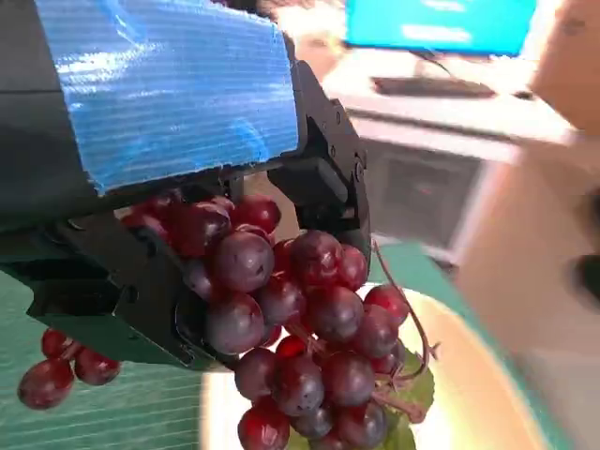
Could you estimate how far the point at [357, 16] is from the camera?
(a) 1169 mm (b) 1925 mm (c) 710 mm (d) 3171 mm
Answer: a
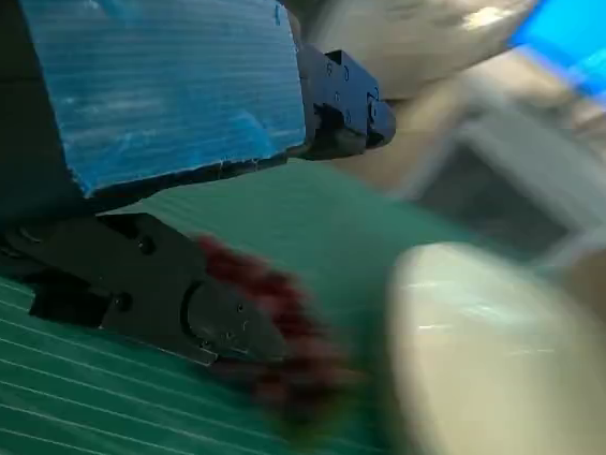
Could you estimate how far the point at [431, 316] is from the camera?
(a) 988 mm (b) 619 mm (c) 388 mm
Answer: c
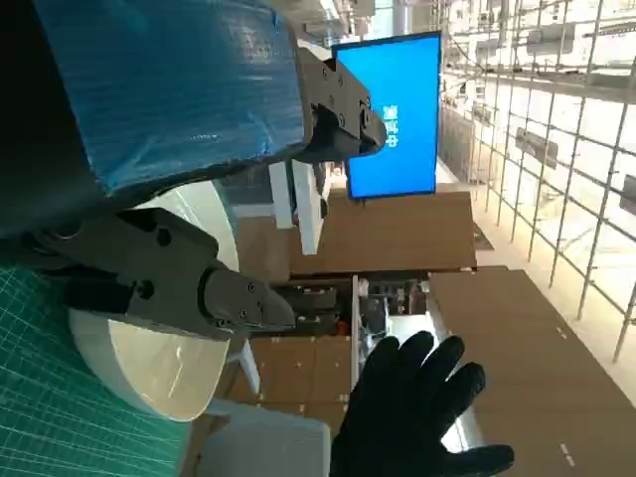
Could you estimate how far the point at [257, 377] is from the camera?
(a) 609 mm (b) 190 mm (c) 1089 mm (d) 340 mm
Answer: c
